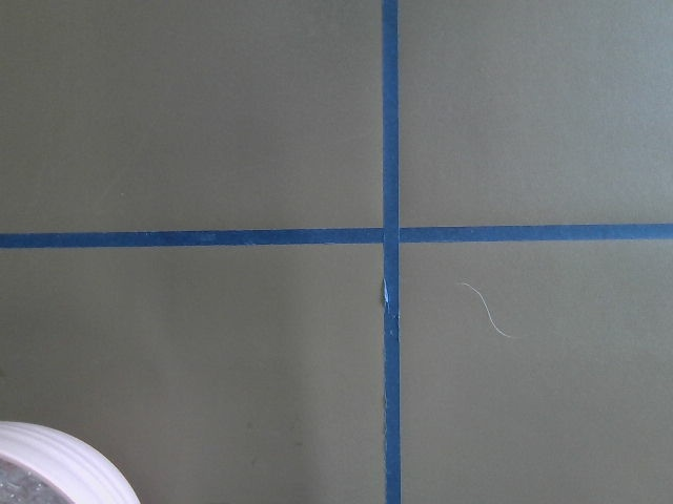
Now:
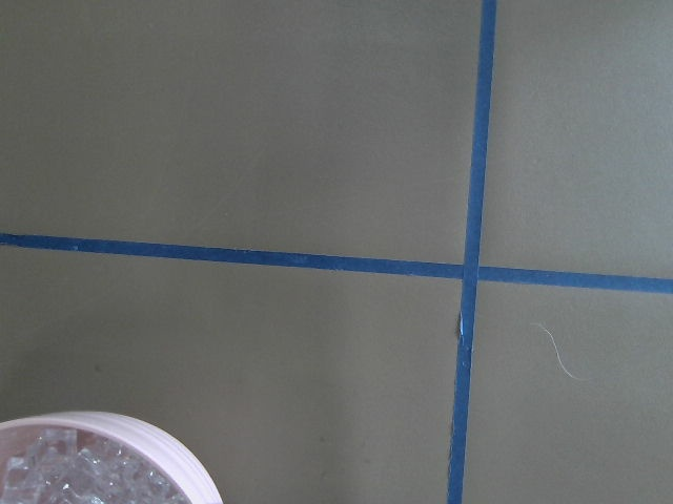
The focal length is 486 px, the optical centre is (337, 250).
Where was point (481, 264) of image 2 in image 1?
[401, 225]
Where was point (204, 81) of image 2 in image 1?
[82, 48]
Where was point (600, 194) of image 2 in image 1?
[522, 140]
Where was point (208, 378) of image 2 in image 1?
[121, 373]
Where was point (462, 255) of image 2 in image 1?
[380, 217]
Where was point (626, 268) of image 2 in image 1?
[554, 216]
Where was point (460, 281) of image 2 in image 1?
[380, 246]
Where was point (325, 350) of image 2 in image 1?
[243, 331]
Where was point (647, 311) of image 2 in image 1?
[578, 260]
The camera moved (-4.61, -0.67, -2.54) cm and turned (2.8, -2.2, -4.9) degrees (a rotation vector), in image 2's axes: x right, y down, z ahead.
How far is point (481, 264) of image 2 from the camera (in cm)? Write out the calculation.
Match in image 1: (401, 225)
Lens distortion: small
Without the rotation = (401, 225) rotated by (-2.8, 2.2, 4.9) degrees = (421, 255)
Shift in x = 421 - 481 = -60 px
Pixels from centre = 421 - 337 = 84 px
Depth = (focal length * move right - pixels from centre * move ahead) / shift = (486 * (-4.61) - 84 * (-2.54)) / (-60) = (-2240.46 - (-213.36)) / (-60) = -2027.1 / (-60) = 33.8 cm
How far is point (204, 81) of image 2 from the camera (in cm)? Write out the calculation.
Match in image 1: (82, 48)
Lens distortion: small
Without the rotation = (82, 48) rotated by (-2.8, 2.2, 4.9) degrees = (126, 59)
Shift in x = 126 - 204 = -78 px
Pixels from centre = 126 - 337 = -211 px
Depth = (focal length * move right - pixels from centre * move ahead) / shift = (486 * (-4.61) - (-211) * (-2.54)) / (-78) = (-2240.46 - 535.94) / (-78) = -2776.4 / (-78) = 35.6 cm
